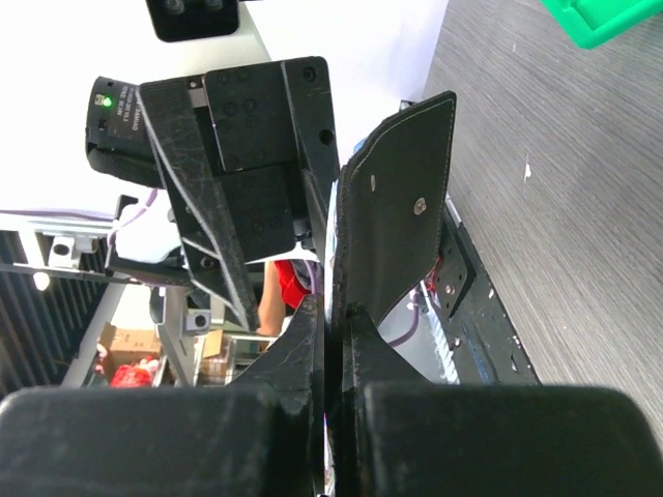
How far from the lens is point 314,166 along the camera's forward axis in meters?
0.212

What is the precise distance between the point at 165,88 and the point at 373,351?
0.167 m

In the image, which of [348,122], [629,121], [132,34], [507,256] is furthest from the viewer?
[348,122]

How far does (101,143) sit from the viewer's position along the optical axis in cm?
28.0

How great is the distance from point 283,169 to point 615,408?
0.214 meters

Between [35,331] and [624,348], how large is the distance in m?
4.120

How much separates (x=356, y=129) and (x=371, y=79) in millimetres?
89

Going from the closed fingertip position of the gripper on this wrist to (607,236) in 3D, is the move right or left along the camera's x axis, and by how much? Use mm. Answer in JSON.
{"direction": "right", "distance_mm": 164}

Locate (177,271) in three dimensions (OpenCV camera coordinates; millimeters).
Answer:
(-195, 30, 575)

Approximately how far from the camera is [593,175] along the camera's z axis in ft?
0.919

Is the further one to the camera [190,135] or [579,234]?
[579,234]

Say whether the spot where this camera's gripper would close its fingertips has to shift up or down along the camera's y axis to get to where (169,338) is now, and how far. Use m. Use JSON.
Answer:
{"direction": "down", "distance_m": 0.137}

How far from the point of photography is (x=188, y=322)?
3.156 ft

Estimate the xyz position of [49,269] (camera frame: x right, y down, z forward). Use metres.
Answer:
(-0.517, 0.039, 0.832)

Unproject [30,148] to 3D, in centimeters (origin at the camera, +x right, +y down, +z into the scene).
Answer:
(-48.3, -16.1, 73.2)

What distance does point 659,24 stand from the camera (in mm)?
238

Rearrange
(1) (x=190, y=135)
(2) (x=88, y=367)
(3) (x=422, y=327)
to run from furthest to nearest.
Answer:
1. (2) (x=88, y=367)
2. (3) (x=422, y=327)
3. (1) (x=190, y=135)

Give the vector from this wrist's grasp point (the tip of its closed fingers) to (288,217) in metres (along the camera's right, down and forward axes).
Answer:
(-0.025, -0.036, 0.093)

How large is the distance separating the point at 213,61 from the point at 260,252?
0.325ft

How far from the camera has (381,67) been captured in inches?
27.51

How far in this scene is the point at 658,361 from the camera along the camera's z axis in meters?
0.220

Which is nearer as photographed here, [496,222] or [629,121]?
[629,121]

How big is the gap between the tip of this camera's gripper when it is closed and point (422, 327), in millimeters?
421

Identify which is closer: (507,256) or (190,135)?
(190,135)

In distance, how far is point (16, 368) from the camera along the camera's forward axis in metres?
3.357

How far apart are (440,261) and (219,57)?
342 mm

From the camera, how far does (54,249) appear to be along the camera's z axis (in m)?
0.836
